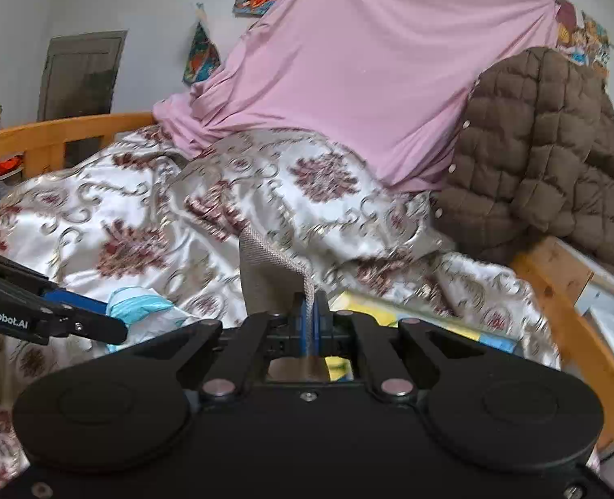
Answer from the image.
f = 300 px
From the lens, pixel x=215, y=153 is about 74.1 centimeters away.
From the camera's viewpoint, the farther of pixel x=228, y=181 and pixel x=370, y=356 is pixel x=228, y=181.
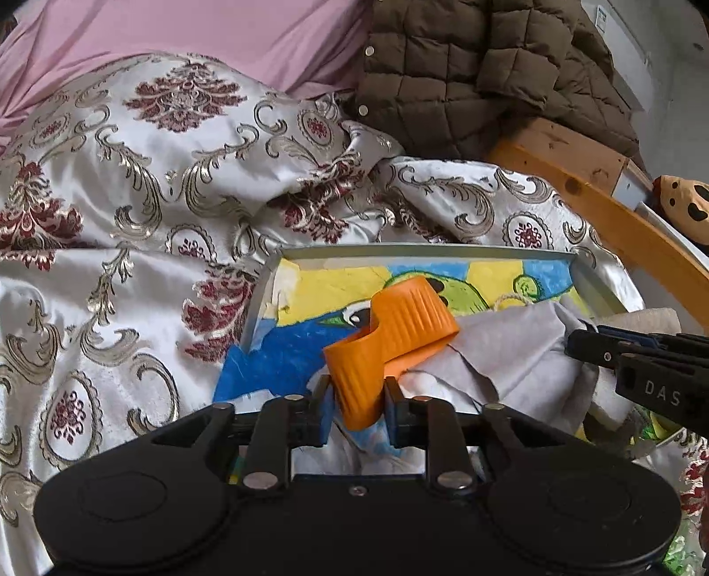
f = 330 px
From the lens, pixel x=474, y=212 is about 41.8 centimeters away.
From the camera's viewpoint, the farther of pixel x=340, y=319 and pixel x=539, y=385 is pixel x=340, y=319.
